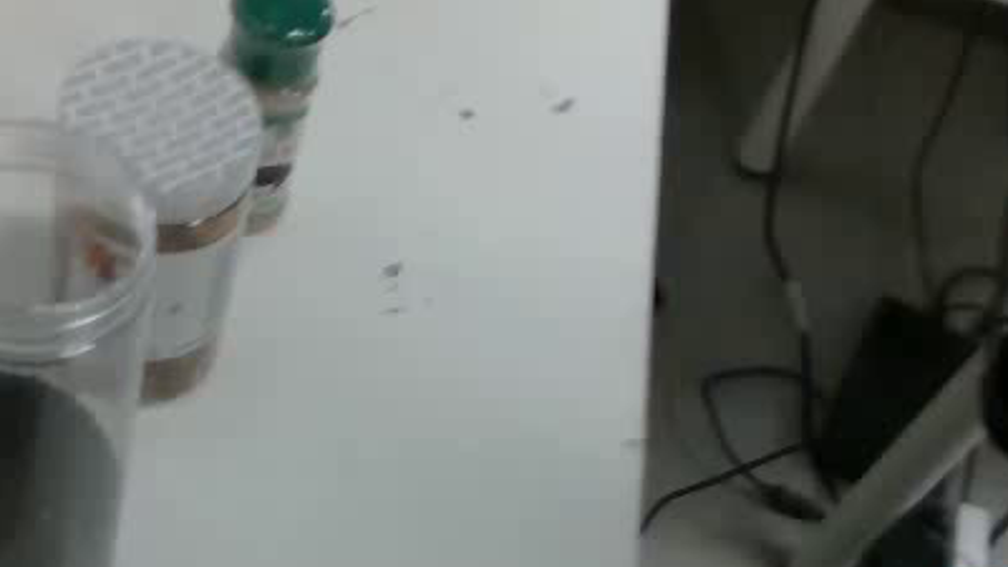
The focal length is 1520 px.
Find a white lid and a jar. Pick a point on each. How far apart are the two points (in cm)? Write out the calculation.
White lid: pixel (180, 114), depth ≈ 46.7 cm
Jar: pixel (28, 225), depth ≈ 39.3 cm
Gap across the image ≈ 5.7 cm
Depth gap = 46.7 - 39.3 = 7.4 cm
Straight-line distance = √(gap across the image² + depth gap²) = √(5.7² + 7.4²) = 9.3 cm
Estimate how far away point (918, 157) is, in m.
1.436
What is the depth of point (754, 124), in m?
1.386
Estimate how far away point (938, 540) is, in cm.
120.9
